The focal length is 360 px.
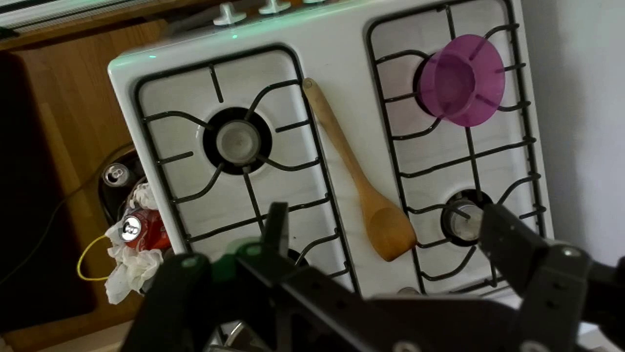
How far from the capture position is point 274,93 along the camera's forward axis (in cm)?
52.8

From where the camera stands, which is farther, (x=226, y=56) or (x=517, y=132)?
(x=517, y=132)

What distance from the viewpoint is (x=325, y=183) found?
547 mm

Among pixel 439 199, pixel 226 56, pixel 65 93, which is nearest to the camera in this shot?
pixel 226 56

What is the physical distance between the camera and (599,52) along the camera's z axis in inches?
20.78

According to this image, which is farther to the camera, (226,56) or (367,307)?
(226,56)

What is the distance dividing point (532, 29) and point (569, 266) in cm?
65.5

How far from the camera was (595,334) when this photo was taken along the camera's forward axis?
0.647 m

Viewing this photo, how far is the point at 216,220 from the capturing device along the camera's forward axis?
545 mm

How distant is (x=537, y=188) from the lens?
1.948ft

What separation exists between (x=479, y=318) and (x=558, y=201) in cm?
69.2

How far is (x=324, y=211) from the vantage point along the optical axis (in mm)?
563

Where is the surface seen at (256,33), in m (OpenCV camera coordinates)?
(-0.081, -0.199, 0.496)

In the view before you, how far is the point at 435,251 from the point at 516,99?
276 millimetres

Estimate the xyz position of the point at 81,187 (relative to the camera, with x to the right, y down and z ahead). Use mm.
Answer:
(-885, 40, 1361)

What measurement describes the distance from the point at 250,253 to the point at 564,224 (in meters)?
0.722

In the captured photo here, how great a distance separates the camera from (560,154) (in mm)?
628

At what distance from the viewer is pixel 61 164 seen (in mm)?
1344

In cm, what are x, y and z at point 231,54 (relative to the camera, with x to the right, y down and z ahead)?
(-11.5, -17.1, 49.6)

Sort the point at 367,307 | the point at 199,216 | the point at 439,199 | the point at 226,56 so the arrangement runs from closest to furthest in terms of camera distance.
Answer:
the point at 367,307 < the point at 226,56 < the point at 199,216 < the point at 439,199

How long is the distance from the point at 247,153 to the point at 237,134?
0.031m

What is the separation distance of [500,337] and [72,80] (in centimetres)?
157.3

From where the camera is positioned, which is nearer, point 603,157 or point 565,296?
point 565,296
